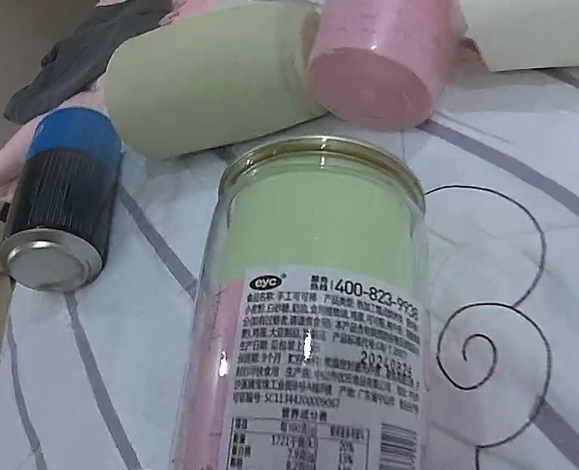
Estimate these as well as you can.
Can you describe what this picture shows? A clear jar with a printed label lies on a white patterned cloth, with a pale green cylinder, a pink cup-like object and a blue and black can nearby.
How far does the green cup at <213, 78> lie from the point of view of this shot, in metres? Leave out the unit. 0.211
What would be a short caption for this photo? Labeled clear jar among colorful cylinders
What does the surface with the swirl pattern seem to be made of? Fabric
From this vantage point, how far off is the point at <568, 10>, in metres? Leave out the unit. 0.143
